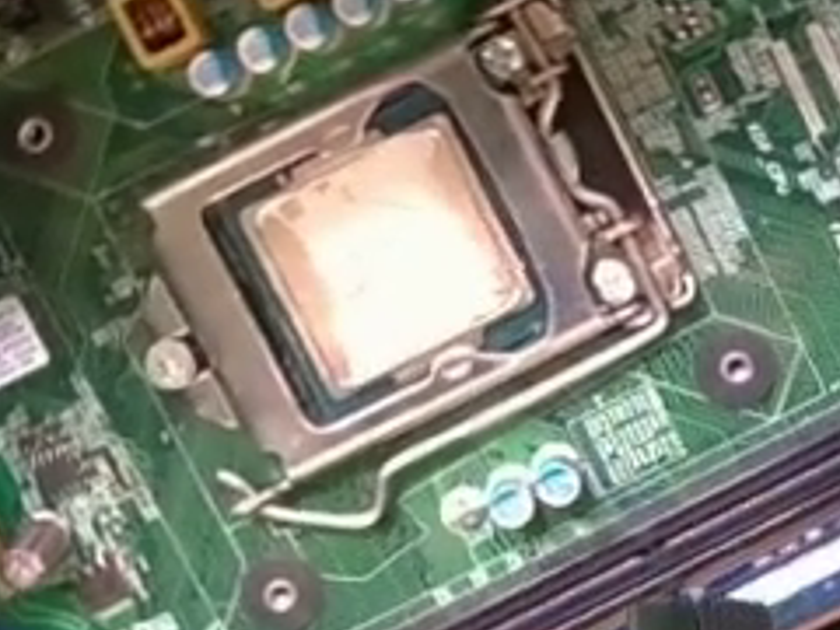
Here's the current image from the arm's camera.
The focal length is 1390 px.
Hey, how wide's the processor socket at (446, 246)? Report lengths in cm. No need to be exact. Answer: roughly 7cm
